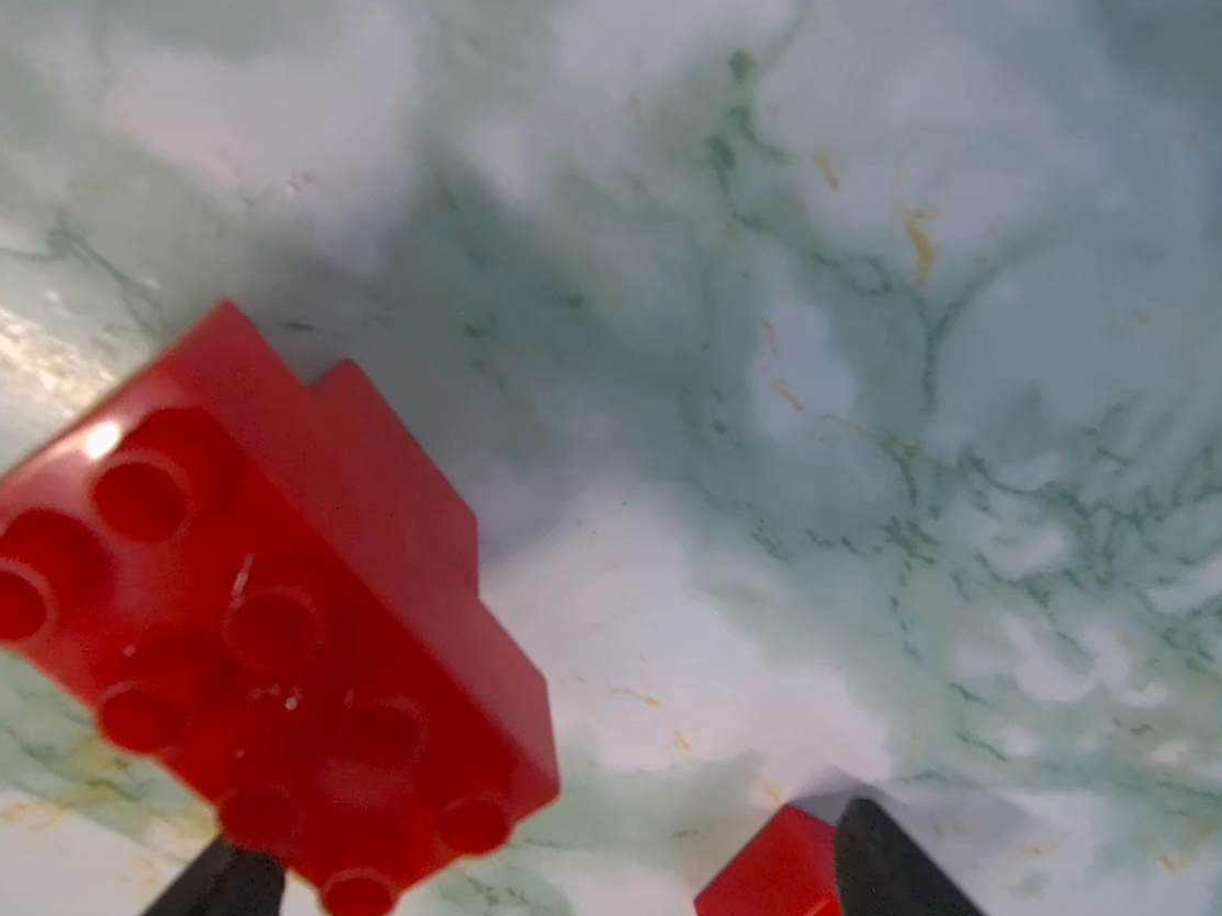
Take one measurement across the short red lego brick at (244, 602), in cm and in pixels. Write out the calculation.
True size ~ 5.7 cm
Endpoints: (92, 409), (448, 861)
Apparent size = sqrt((448 - 92)**2 + (861 - 409)**2) = 575 px
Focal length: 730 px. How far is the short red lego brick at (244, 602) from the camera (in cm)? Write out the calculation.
Distance from the camera = focal length * true size / apparent size = 730 * 5.7 / 575 = 7.2 cm
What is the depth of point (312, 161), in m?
0.094
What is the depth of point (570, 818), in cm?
14.3
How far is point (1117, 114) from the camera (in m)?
0.104
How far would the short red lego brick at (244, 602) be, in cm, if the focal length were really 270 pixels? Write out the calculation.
Distance from the camera = focal length * true size / apparent size = 270 * 5.7 / 575 = 2.7 cm
